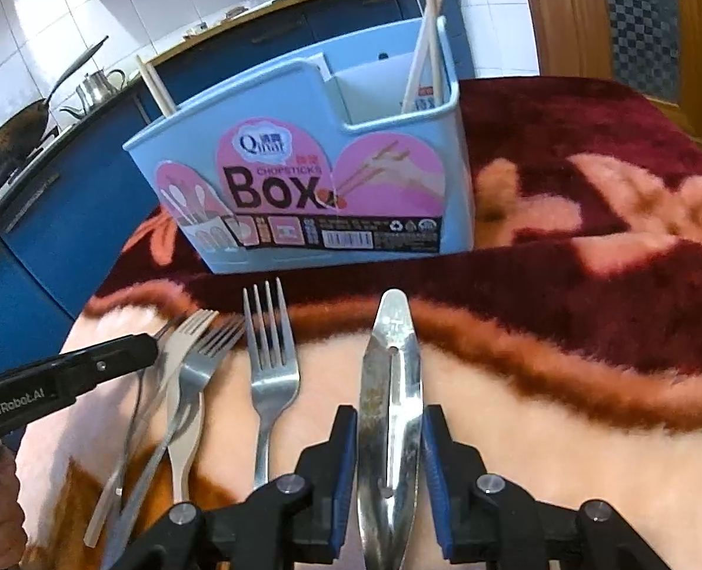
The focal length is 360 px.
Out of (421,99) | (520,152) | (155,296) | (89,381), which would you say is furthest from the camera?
(155,296)

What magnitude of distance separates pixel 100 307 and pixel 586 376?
0.389 metres

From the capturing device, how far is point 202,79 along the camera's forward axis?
2.116ft

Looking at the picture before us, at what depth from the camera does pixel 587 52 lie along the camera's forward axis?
0.849 metres

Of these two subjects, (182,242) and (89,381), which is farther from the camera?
(182,242)

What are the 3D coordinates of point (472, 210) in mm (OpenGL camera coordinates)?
(69, 44, -196)

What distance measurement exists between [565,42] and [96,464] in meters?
1.491

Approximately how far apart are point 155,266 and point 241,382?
0.665 ft

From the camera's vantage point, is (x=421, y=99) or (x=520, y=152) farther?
(x=520, y=152)

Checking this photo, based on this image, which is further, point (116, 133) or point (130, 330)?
point (116, 133)

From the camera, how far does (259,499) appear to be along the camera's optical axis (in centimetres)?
6.9

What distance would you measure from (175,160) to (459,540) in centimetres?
20.9

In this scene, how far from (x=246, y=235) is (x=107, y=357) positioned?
4.12 inches

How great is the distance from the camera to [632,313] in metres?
0.116

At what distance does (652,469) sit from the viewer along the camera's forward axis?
75mm

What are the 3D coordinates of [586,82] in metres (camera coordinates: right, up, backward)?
(0.263, 0.250, -0.306)

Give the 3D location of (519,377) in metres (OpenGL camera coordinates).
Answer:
(0.062, -0.033, -0.119)

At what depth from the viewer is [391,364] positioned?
0.417ft

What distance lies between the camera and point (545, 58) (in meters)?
0.984

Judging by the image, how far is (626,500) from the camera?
0.240 feet

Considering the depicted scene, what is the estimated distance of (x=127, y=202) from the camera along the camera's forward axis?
2.077 feet

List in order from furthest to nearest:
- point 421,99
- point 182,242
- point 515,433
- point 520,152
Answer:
point 182,242, point 520,152, point 421,99, point 515,433

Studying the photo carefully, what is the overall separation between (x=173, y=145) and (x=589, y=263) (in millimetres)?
218
